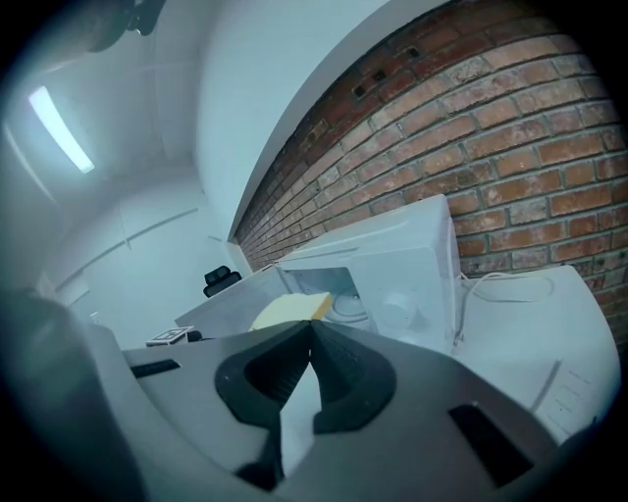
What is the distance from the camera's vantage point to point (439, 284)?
4.28 inches

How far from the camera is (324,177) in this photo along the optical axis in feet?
1.787

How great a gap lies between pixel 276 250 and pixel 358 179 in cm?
89.0

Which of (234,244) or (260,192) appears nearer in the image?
(260,192)

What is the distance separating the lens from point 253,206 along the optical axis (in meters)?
1.132

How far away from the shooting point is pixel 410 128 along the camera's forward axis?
27.4 cm

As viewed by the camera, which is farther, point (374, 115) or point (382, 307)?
point (374, 115)

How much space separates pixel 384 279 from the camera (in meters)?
0.153

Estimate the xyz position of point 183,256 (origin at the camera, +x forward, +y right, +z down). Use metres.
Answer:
(1.751, -1.934, 0.115)

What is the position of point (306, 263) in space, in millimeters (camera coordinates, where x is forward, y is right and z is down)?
(319, -18, 32)

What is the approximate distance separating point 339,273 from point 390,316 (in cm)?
48.2

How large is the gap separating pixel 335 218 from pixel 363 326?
0.417m

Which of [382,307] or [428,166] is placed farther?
[428,166]

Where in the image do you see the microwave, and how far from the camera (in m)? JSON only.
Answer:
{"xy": [392, 259], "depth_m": 0.137}

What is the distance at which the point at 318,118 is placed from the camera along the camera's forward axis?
0.430 m

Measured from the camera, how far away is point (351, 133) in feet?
1.273

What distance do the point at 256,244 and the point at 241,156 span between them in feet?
3.194

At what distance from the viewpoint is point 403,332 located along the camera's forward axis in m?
0.157
